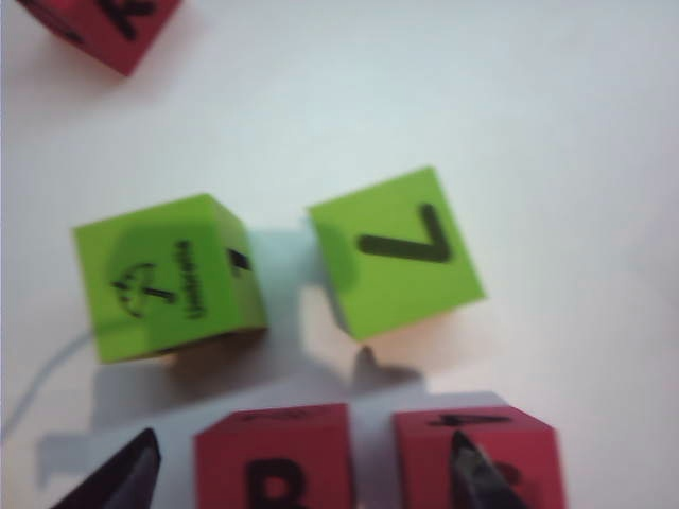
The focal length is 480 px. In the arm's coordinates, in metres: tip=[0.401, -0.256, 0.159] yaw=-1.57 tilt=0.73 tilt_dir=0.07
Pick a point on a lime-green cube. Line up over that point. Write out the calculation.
Lime-green cube: pixel (168, 270)
Spot straight below the gripper: (335, 409)
Gap right in the picture ≈ -0.060 m
Gap up in the picture ≈ 0.047 m
Picture right, in the arm's axes = (cos(yaw), sin(yaw)) = (cos(-1.57), sin(-1.57)) = (0.001, -1.000)
Picture up, in the arm's axes = (-sin(yaw), cos(yaw)) = (1.000, 0.001)
Move = gap right · picture right + gap up · picture up = -0.060 · (0.001, -1.000) + 0.047 · (1.000, 0.001) = (0.047, 0.060) m
New position = tip + move = (0.401, -0.256) + (0.047, 0.060) = (0.448, -0.196) m
Length of the move = √(0.047² + 0.060²) = 0.076 m
Lined up already (within 0.02 m)? 0.076 ≥ 0.02, so no
